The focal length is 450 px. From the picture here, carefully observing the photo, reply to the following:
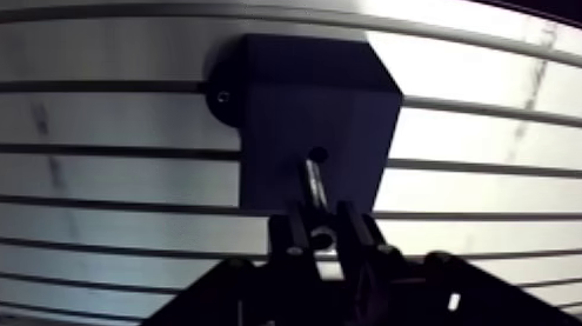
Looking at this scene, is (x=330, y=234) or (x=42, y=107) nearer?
(x=330, y=234)

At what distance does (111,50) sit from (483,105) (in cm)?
25.3

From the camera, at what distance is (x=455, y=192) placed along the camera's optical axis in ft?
1.12

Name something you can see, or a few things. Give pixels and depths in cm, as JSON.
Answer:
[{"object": "black block", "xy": [314, 102], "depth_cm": 20.6}, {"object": "rounded mounting ear", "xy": [223, 98], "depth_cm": 26.5}]

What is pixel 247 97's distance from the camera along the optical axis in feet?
0.66

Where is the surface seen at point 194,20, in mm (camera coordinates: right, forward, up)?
(-54, 246, 82)

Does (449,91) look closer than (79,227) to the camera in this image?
Yes

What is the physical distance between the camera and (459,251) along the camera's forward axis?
0.38 meters

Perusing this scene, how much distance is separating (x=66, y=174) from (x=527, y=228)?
1.299ft

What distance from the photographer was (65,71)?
25.3 centimetres

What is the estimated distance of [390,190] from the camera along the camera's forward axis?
1.097 ft

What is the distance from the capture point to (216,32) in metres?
0.25

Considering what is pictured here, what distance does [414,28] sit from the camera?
26.6 centimetres

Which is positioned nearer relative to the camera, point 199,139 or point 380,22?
point 380,22

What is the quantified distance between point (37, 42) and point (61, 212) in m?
0.14

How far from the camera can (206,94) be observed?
10.43 inches

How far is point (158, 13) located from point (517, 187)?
30.6cm

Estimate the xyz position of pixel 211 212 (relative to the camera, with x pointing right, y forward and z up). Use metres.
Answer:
(-0.060, 0.334, -0.037)
